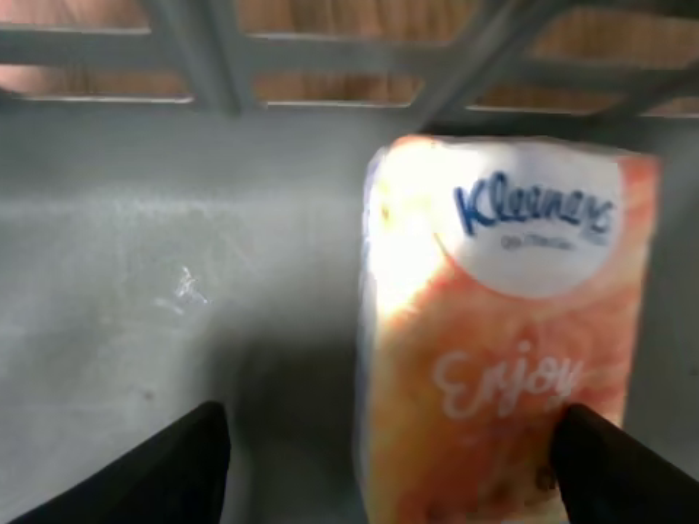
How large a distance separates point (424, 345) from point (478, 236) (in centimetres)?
2.1

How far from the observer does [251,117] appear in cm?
9.7

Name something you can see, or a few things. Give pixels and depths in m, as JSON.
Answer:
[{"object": "basket", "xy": [92, 291], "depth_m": 0.098}]

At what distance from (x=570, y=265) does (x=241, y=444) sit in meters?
0.08

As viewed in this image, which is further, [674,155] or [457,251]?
[674,155]

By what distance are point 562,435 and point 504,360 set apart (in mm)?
21

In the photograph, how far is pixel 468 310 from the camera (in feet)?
0.26

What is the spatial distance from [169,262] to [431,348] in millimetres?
56

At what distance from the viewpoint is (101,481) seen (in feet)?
0.22

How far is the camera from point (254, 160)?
3.86 inches

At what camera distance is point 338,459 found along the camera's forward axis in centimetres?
10.8

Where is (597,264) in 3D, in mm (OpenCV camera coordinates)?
(45, 0, 83)

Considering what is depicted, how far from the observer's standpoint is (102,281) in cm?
9.8

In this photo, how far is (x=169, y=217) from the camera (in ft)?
0.32

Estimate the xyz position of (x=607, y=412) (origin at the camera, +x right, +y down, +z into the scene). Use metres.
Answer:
(0.051, 0.030, 0.089)

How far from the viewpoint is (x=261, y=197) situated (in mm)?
99
